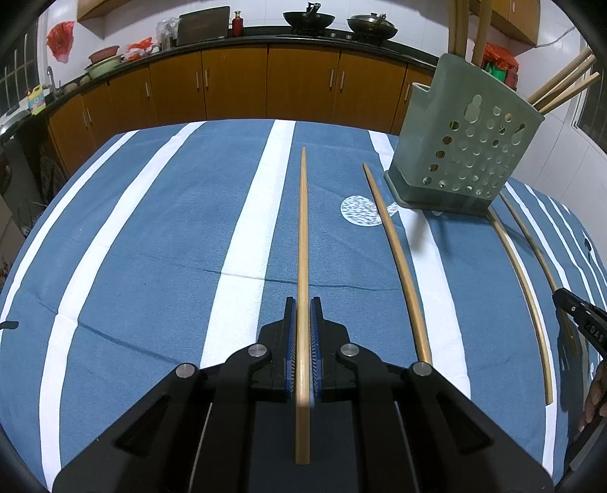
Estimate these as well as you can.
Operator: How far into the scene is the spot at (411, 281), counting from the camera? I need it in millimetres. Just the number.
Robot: 144
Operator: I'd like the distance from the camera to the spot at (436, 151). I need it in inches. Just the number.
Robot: 6.1
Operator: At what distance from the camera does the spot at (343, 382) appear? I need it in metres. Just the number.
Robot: 0.063
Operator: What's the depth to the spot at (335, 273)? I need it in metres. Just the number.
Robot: 0.149
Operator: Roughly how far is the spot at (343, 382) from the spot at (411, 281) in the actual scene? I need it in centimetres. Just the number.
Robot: 10.3
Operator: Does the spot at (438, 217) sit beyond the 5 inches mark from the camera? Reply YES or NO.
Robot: YES.
